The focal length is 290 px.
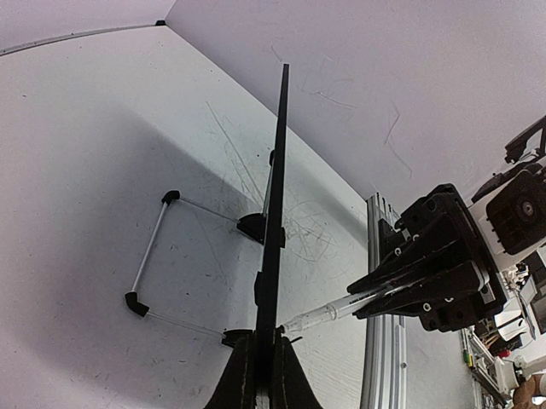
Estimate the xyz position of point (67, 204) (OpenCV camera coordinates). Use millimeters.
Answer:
(-197, 6, 243)

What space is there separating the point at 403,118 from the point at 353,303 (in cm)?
62.5

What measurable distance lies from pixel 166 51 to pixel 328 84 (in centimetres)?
37.8

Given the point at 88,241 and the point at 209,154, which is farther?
the point at 209,154

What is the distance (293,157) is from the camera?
61.3 cm

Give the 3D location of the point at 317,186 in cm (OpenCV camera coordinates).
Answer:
(11.0, -2.8, 60.5)

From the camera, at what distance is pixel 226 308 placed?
0.979 feet

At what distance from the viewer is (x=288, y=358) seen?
0.246 ft

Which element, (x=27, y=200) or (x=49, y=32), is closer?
(x=27, y=200)

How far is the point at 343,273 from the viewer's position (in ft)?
1.565

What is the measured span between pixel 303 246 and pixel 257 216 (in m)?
0.097

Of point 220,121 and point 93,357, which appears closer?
point 93,357

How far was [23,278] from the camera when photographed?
177 millimetres

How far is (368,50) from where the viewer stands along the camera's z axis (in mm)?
578

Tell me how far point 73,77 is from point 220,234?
12.46 inches

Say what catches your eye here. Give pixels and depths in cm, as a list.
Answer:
- marker [329, 315]: 13.5 cm

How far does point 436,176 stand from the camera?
0.682 meters

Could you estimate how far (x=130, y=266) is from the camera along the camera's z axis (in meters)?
0.256
